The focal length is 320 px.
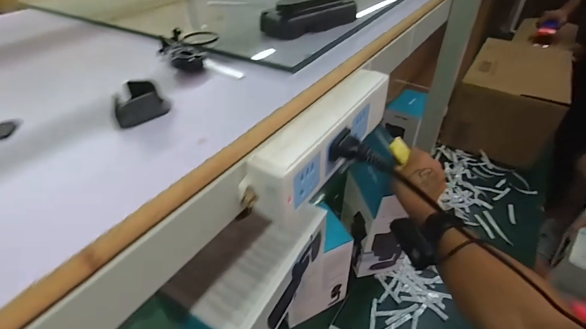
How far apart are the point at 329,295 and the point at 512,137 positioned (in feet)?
2.884

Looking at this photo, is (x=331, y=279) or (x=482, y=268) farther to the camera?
(x=331, y=279)

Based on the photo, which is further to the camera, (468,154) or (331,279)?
(468,154)

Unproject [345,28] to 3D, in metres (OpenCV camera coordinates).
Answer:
(0.055, -0.144, 0.336)

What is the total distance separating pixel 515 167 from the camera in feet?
3.660

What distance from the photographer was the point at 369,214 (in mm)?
631

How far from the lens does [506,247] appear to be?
844 mm

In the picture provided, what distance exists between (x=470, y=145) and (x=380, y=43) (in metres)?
0.945

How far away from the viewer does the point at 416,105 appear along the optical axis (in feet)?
3.073

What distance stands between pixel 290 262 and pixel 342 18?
314mm

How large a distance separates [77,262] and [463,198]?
3.403ft

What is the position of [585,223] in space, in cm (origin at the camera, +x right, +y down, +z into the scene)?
(66.7, 13.6, 71.6)

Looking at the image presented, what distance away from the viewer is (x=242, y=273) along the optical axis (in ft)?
1.386

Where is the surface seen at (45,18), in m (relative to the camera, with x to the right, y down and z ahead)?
(-0.320, -0.189, 0.415)

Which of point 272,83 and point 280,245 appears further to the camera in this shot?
point 280,245

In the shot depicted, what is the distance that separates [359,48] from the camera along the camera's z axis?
12.18 inches

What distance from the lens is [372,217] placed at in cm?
62.5

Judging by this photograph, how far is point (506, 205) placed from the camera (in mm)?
918

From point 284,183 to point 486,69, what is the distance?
1.115 metres

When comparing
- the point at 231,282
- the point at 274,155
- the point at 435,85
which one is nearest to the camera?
the point at 274,155

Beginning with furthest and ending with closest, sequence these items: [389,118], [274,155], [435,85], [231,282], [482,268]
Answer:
1. [389,118]
2. [435,85]
3. [231,282]
4. [482,268]
5. [274,155]

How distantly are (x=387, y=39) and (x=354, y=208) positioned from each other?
0.435 metres

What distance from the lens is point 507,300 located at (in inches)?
11.67
